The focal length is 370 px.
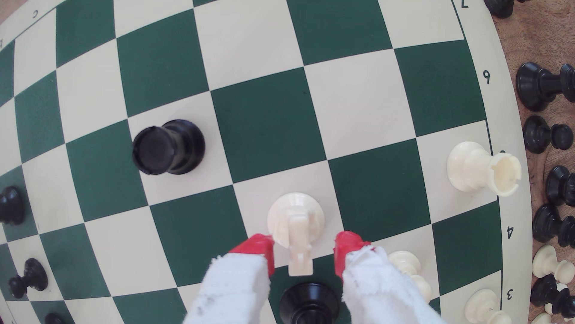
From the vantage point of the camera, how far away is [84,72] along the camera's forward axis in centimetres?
13.1

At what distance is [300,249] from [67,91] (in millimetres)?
123

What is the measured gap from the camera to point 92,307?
142mm

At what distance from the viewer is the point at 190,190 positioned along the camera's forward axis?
0.456 feet

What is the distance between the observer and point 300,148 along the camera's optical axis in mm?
140

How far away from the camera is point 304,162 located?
14.0cm

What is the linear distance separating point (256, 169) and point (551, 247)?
0.158 meters

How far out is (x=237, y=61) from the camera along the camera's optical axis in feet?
0.443

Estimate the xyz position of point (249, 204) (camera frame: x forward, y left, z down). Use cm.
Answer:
(14.1, 2.0, 1.3)

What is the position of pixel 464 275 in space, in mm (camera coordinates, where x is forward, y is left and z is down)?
(150, -75, 49)

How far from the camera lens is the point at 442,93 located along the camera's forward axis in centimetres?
14.1

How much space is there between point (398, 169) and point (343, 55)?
5.0 cm

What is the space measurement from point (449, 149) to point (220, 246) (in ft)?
0.332

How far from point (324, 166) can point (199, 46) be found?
0.224 ft

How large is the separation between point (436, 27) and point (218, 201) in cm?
11.5

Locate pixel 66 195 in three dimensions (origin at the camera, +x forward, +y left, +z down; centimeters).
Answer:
(13.6, 10.8, 1.2)

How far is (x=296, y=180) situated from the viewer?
141mm

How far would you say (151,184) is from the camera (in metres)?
0.138
